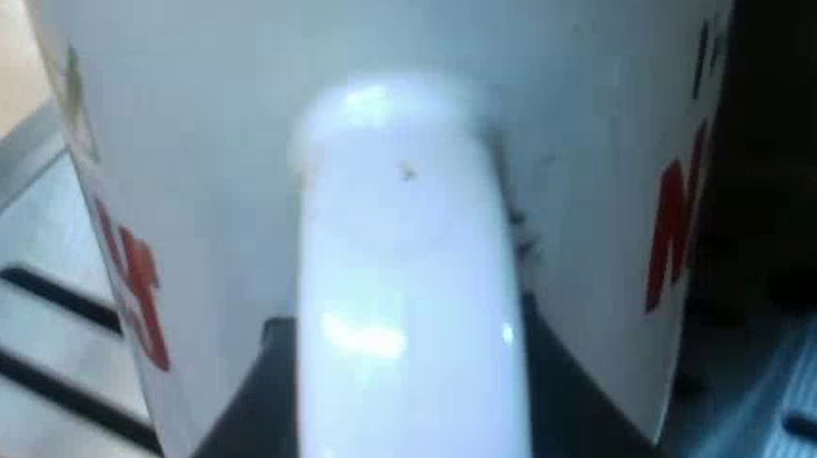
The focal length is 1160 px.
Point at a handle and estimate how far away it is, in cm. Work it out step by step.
Position in the image: (413, 416)
Edge pixels: (298, 330), (519, 321)
Size in pixels = √((519 - 298)² + (330 - 321)²) = 221 px
True size ≈ 1.7 cm
Distance from the camera = focal length · true size / size in pixels = 1160 · 1.7 / 221 = 8.9 cm
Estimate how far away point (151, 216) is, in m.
0.125
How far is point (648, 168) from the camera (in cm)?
13.2
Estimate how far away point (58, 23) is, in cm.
11.9
